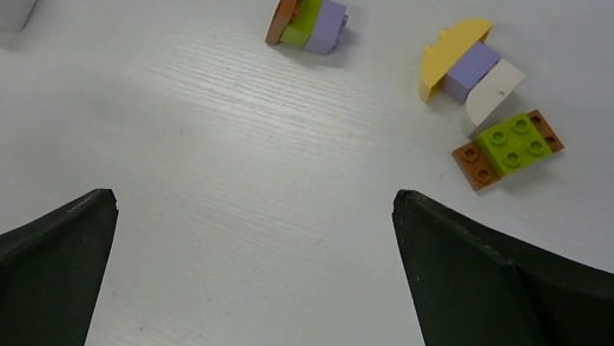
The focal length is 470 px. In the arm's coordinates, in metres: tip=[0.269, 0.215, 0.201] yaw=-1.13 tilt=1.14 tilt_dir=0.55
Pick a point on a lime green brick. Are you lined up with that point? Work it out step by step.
Lime green brick: pixel (513, 143)
Where the gripper would land if it went straight down: (323, 235)
Gap right in the image ≈ 0.126 m
Gap up in the image ≈ 0.052 m
Image right, in the arm's axes = (cos(yaw), sin(yaw)) = (cos(-1.13), sin(-1.13)) = (0.427, -0.904)
Image up, in the arm's axes = (-sin(yaw), cos(yaw)) = (0.904, 0.427)
Move = gap right × image right + gap up × image up = 0.126 × (0.427, -0.904) + 0.052 × (0.904, 0.427) = (0.101, -0.092) m
New position = tip + move = (0.269, 0.215) + (0.101, -0.092) = (0.370, 0.123) m
Distance to move = √(0.101² + (-0.092)²) = 0.137 m
Lined up (within 0.02 m)? 0.137 ≥ 0.02, so no
